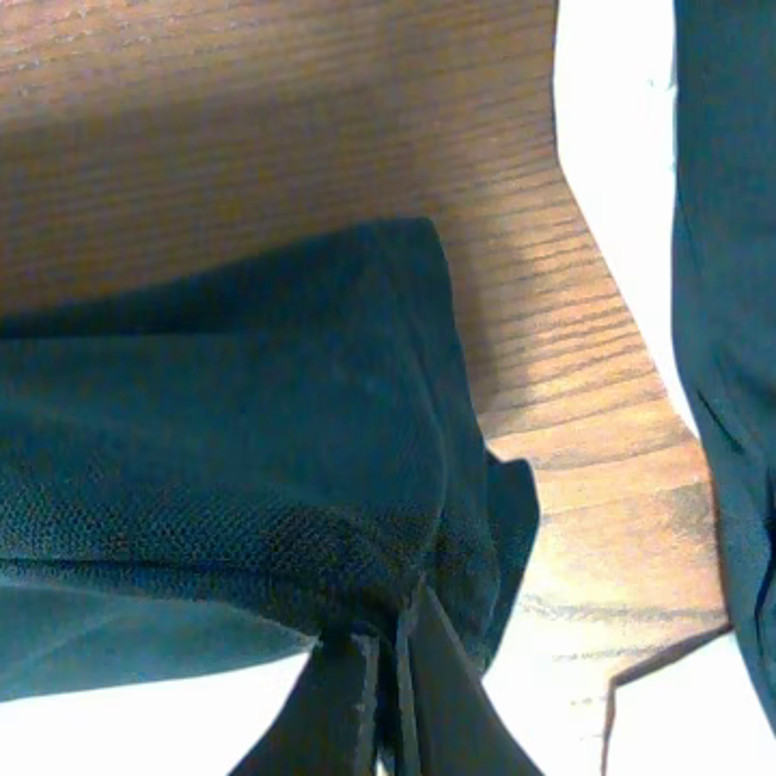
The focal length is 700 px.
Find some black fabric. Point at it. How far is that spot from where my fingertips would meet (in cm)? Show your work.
Where the fingertips would meet: at (388, 642), depth ≈ 9.5 cm
Black fabric: at (145, 483), depth ≈ 12.6 cm
Forward = object depth − fingertip depth = 12.6 − 9.5 = 3.1 cm
Right of the fingertips ≈ -4.4 cm
Down from the fingertips ≈ -1.7 cm
Straight-line distance = √(forward² + right² + down²) = √(3.1² + (-4.4)² + (-1.7)²) = 5.6 cm
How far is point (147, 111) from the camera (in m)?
0.198
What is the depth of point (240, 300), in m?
0.204
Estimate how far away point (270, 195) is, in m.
0.206
